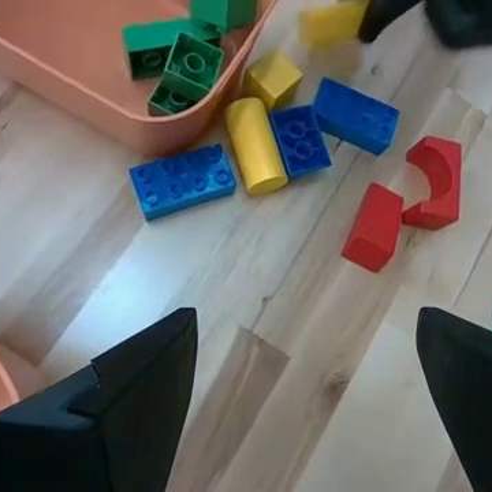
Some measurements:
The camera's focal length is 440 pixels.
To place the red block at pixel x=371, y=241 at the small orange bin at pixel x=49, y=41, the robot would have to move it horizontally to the left in the image.
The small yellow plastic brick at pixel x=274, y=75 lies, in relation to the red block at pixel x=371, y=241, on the left side of it in the image.
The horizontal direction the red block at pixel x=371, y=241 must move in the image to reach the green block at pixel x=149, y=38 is left.
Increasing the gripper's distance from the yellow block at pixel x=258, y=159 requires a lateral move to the right.
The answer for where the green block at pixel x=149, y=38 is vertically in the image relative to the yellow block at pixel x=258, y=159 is up.
